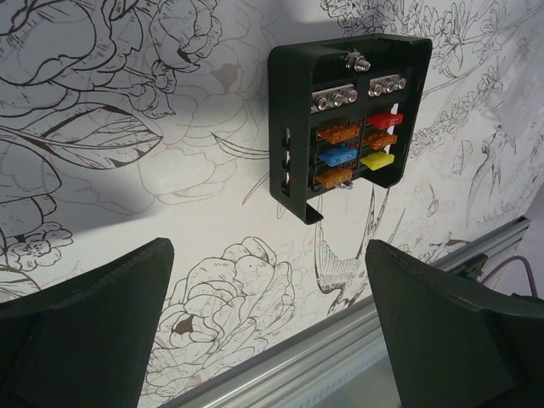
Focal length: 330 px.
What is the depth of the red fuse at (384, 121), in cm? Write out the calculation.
Physical size ~ 2.1 cm
Opposite edges: (366, 121), (401, 121)
Size in the image = 401 - 366 = 35 px
Depth = focal length * physical size / size in the image = 330 * 2.1 / 35 = 19.8 cm
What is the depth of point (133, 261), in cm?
11.1
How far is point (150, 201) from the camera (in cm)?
15.9
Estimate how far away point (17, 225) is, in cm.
13.0
